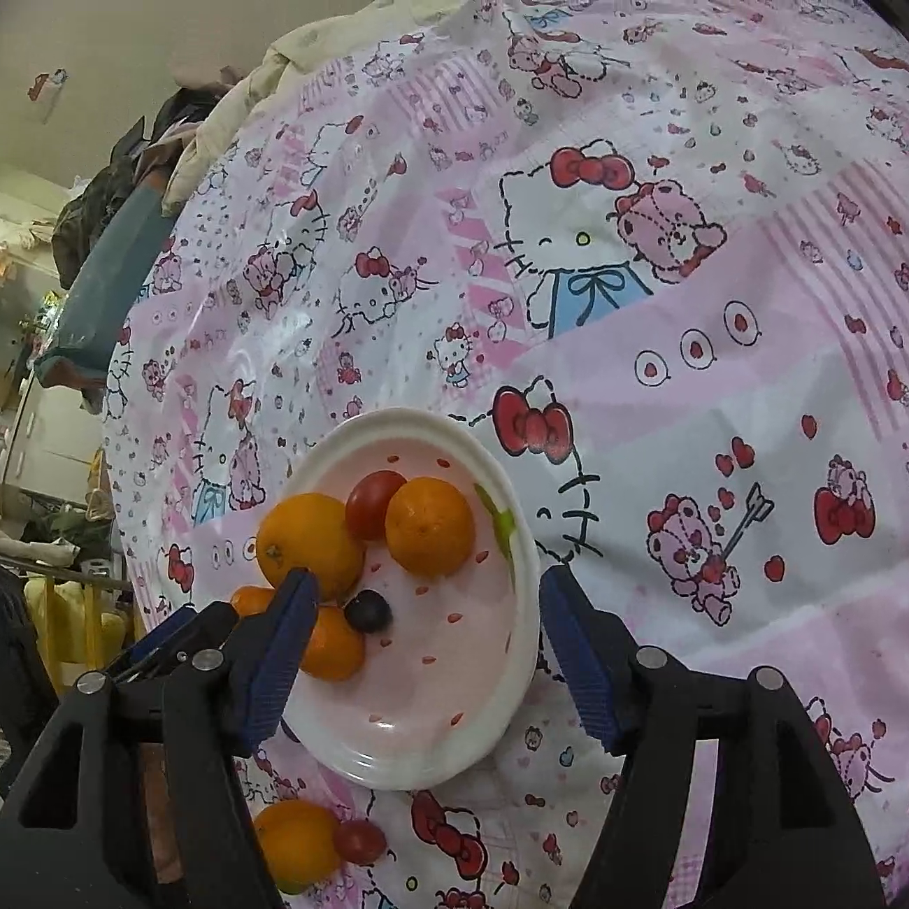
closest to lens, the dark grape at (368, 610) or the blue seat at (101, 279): The dark grape
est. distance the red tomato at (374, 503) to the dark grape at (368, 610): 6 centimetres
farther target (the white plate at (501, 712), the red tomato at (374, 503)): The red tomato
